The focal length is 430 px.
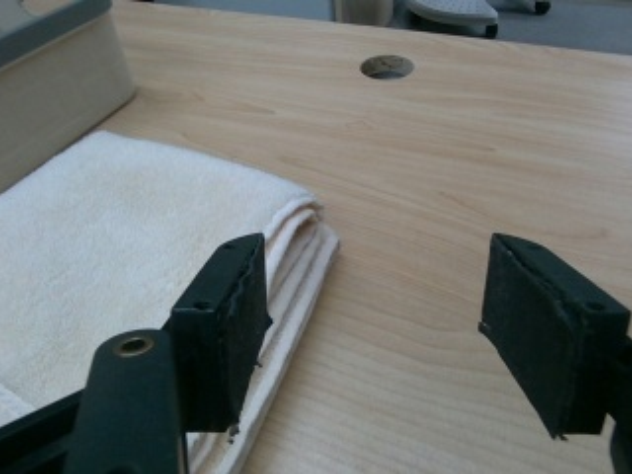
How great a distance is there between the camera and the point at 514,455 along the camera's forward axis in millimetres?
163

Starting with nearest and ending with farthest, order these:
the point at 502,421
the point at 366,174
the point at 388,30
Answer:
the point at 502,421 < the point at 366,174 < the point at 388,30

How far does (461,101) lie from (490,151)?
68 millimetres

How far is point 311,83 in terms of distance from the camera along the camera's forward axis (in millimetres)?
381

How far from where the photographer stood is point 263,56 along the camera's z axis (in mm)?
430

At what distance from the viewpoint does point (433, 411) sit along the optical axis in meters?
0.177

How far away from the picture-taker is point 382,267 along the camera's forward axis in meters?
0.233

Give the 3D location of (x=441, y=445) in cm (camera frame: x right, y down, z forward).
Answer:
(5.0, 8.3, 16.8)

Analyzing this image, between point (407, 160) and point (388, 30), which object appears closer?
point (407, 160)

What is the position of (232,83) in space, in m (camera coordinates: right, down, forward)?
(-0.076, -0.139, 0.394)

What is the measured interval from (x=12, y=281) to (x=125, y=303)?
1.73 inches

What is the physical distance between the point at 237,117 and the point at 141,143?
0.132 m

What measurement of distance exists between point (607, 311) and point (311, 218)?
0.148 meters

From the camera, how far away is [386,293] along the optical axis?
221 millimetres

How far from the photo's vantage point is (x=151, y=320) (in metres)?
0.172

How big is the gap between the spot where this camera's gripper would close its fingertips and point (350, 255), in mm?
130

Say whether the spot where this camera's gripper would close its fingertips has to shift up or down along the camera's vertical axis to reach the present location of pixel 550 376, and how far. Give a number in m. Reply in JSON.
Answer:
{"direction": "down", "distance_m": 0.018}

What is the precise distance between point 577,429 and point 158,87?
0.418m

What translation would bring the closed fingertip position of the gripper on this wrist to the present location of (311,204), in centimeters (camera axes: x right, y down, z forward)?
(-1.7, -2.2, 9.0)

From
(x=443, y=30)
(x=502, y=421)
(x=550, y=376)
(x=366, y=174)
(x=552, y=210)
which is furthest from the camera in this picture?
(x=443, y=30)

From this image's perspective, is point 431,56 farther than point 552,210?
Yes

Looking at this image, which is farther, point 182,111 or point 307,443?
point 182,111

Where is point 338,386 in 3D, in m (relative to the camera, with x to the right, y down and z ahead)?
(0.010, 0.066, 0.190)

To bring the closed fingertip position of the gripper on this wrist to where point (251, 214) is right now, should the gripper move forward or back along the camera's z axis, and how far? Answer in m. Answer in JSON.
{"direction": "forward", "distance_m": 0.083}

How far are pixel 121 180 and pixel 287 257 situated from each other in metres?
0.092

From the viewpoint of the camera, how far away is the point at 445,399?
18.0cm

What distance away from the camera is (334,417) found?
0.592 ft
